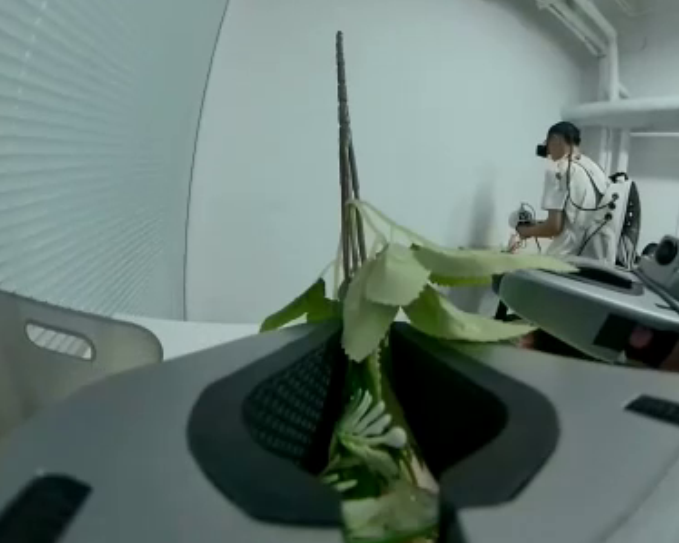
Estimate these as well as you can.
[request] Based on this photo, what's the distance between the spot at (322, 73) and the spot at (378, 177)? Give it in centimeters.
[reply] Close to 63.7cm.
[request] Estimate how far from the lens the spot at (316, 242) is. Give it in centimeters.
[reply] Around 144.2cm.
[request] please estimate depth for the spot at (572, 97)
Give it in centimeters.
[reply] About 160.2cm from the camera.
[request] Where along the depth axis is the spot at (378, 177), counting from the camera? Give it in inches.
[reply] It's about 55.9in away.
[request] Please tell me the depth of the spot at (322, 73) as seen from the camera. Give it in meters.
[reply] It's roughly 1.142m from the lens.
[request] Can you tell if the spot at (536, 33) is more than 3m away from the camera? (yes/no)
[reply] No.
